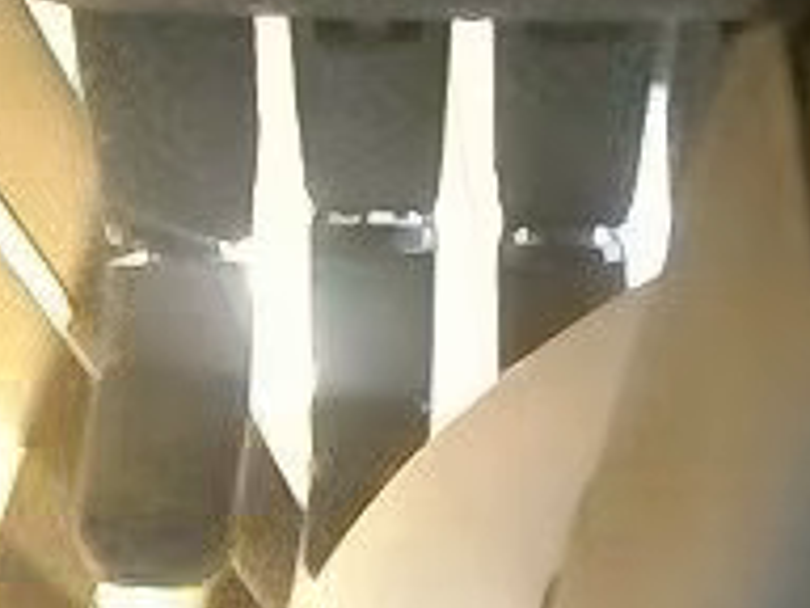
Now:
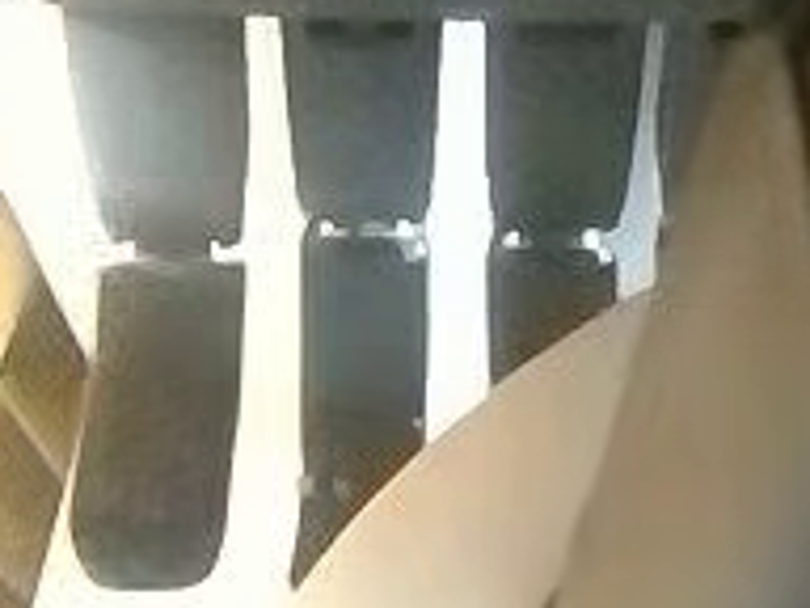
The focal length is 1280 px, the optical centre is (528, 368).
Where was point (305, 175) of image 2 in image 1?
moved
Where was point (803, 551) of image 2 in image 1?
on the gripper
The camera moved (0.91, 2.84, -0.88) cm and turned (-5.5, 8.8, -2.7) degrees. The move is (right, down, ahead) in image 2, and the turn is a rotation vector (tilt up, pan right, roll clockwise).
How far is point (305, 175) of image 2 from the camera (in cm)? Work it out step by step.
In image 1: it moved, so can't triangulate
Estimated depth: about 14.4 cm
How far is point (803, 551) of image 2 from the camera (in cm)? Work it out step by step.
In image 1: it moves with the camera, so can't triangulate
Estimated depth: about 6.3 cm
